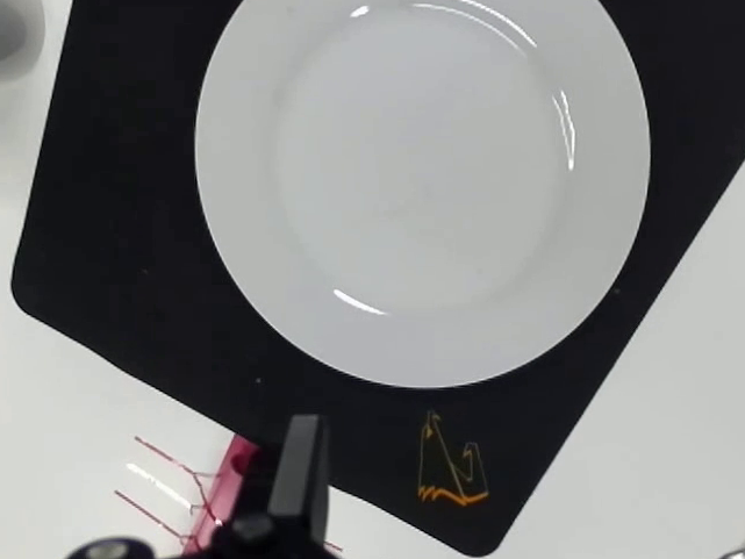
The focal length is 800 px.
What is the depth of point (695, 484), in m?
0.46
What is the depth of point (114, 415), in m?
0.56
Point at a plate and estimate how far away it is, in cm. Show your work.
Location: (421, 151)
Edge pixels: (195, 159), (649, 159)
Apparent span = 649 - 195 = 454 px
Actual span: about 24.1 cm
Depth = focal length * actual span / apparent span = 800 * 24.1 / 454 = 42.5 cm
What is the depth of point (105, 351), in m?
0.54
